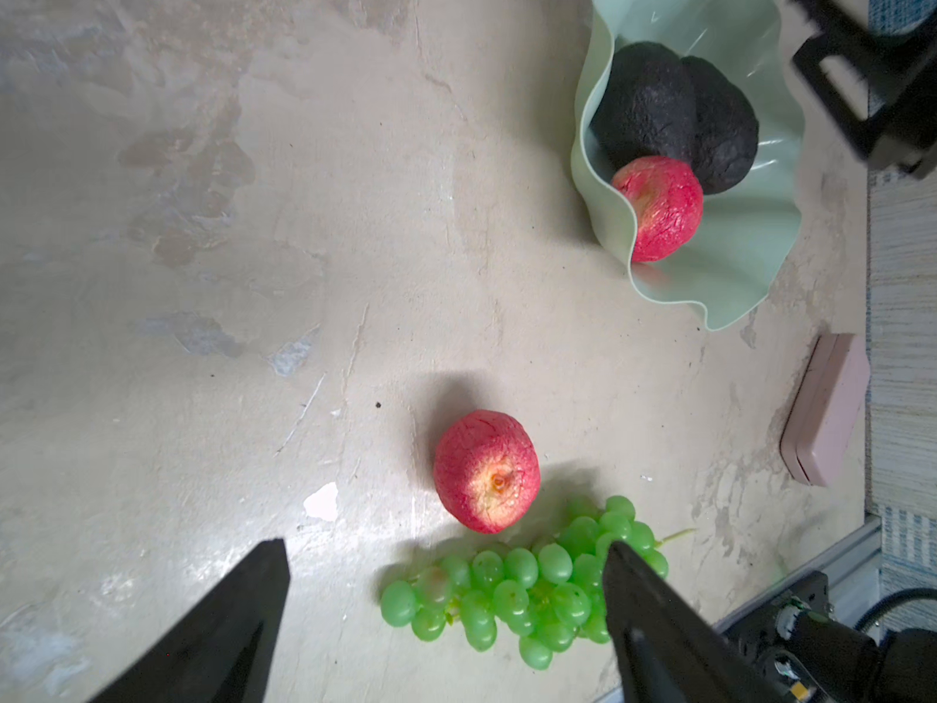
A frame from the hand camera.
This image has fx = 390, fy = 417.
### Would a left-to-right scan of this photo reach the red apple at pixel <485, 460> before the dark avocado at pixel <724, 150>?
yes

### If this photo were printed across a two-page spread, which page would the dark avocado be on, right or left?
right

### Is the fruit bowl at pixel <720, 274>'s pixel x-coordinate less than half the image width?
no

